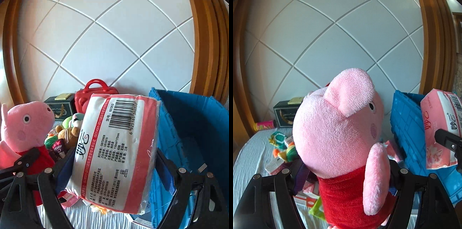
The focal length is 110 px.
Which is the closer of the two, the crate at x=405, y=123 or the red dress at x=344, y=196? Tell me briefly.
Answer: The red dress is closest.
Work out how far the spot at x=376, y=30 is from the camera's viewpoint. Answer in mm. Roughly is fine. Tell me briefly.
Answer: Its depth is about 600 mm.
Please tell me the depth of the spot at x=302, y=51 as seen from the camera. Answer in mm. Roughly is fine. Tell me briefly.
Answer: About 612 mm.
